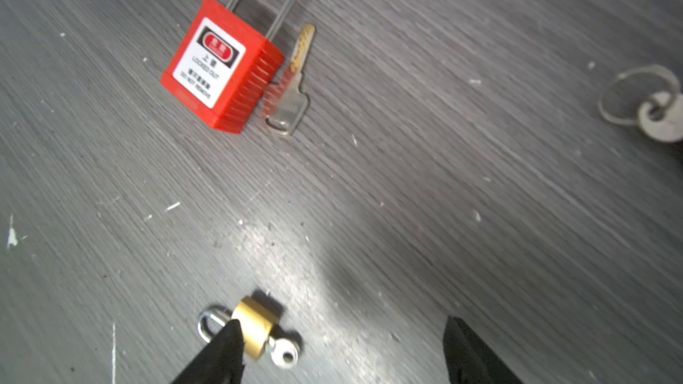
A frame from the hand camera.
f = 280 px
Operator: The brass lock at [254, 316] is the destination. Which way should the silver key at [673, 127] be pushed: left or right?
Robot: left
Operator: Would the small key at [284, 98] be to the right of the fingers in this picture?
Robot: no
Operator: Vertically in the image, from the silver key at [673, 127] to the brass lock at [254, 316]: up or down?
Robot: down
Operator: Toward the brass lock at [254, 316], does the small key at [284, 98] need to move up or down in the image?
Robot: down
